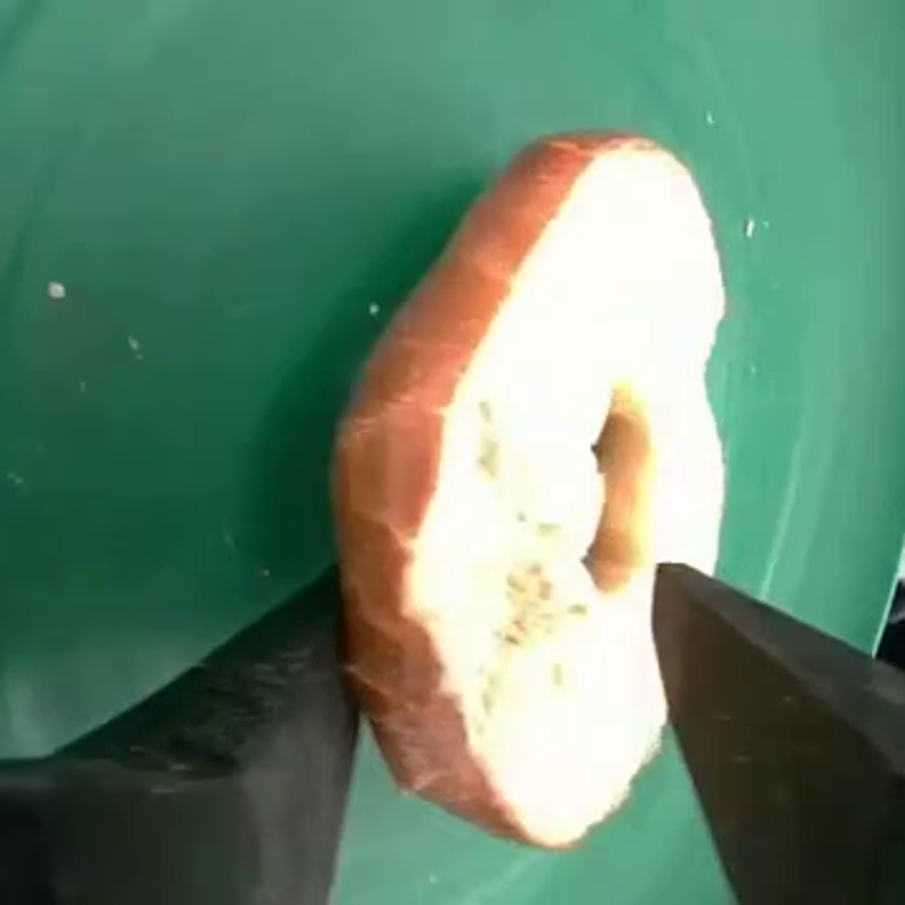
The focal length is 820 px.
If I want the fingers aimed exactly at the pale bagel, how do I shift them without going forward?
0.1 in to the right; 0.7 in up
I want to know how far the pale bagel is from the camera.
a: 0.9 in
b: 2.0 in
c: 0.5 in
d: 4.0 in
d: 4.0 in
